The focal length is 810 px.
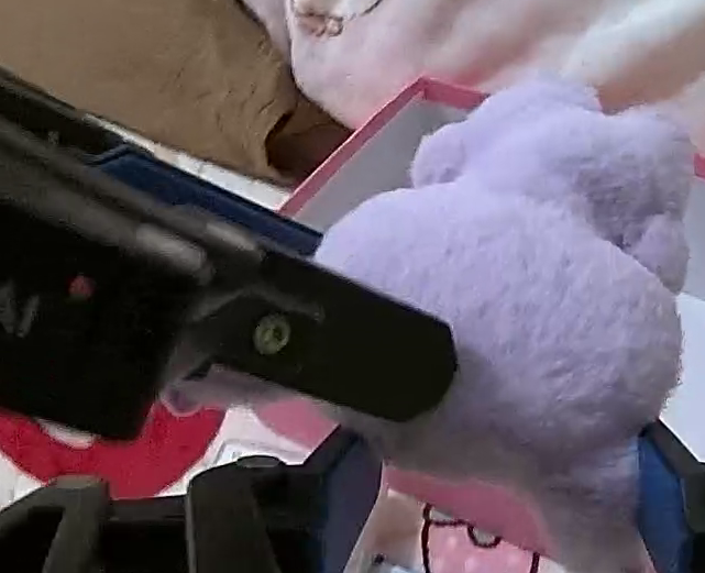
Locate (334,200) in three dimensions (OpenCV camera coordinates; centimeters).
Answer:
(-0.9, -4.4, 41.8)

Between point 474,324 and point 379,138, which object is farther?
point 379,138

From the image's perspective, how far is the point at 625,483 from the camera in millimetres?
121

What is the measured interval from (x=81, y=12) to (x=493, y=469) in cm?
57.2

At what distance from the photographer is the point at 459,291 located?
0.410 ft

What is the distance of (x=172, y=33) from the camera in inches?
21.74

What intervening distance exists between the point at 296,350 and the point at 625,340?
51 mm

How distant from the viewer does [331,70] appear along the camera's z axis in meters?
0.498

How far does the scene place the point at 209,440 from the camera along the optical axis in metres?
0.421

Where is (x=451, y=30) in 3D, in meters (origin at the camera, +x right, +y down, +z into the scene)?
(0.055, -0.149, 0.455)

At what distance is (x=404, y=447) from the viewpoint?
0.127 meters

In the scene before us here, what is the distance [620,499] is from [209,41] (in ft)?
1.594

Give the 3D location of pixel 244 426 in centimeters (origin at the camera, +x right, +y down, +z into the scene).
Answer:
(-5.7, 7.3, 41.9)

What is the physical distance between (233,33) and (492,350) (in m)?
0.461

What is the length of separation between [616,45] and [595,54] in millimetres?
13

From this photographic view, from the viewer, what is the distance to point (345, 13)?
476 mm

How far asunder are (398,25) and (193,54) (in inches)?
6.30

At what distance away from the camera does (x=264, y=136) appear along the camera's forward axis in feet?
1.694

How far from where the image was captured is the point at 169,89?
555 mm
